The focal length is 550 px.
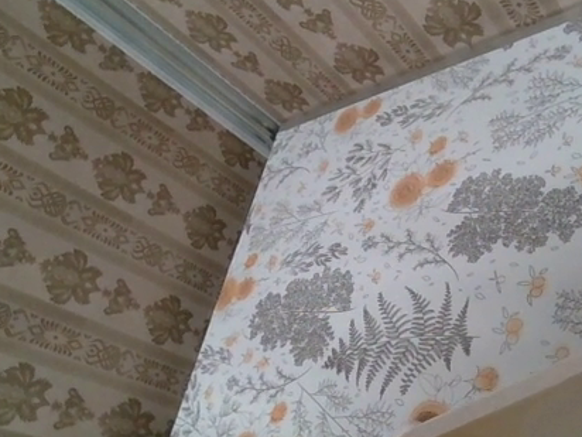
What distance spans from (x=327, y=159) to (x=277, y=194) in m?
0.087

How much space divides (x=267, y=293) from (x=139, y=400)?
23.1cm

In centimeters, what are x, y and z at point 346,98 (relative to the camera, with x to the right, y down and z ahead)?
(7.6, -16.0, 74.9)

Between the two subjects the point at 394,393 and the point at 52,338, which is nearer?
the point at 394,393

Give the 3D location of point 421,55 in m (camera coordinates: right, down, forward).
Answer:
(0.156, -0.193, 0.660)

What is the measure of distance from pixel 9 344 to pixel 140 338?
0.496ft

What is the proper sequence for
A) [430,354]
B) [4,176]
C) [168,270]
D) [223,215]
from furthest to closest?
[223,215] → [168,270] → [4,176] → [430,354]

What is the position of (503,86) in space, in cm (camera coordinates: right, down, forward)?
(20.5, -12.6, 52.3)

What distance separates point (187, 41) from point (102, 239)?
0.290 meters

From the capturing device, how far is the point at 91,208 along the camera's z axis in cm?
70.6

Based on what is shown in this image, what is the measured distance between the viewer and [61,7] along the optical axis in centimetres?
72.1

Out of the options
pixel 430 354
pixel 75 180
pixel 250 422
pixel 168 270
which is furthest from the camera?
pixel 168 270

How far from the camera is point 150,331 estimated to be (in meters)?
0.729

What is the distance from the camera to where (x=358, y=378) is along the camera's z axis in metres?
0.476

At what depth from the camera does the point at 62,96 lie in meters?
0.705

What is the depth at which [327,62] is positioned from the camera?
727 millimetres

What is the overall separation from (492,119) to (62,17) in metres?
0.533

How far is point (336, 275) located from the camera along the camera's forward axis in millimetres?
565

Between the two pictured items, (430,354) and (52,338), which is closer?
(430,354)

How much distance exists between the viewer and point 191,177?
0.804 meters

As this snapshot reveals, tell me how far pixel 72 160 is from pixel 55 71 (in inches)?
4.26

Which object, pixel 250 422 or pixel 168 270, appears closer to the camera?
pixel 250 422

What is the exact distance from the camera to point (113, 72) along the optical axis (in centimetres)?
75.1
